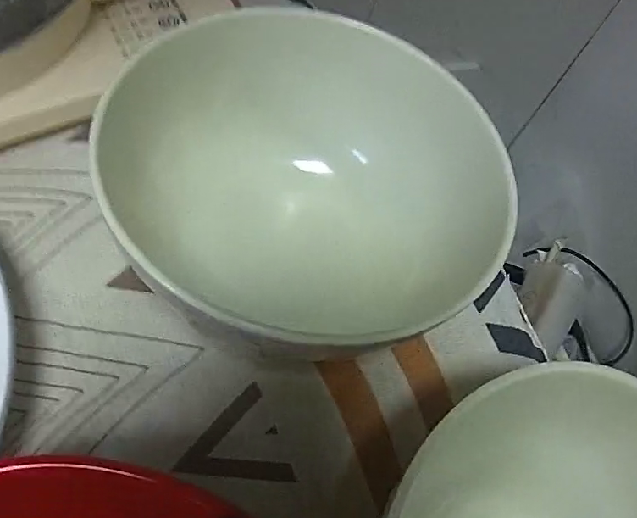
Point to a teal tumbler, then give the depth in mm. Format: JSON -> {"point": null, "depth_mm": null}
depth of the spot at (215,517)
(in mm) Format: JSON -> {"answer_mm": 157}
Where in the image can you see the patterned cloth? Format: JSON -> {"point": [168, 401]}
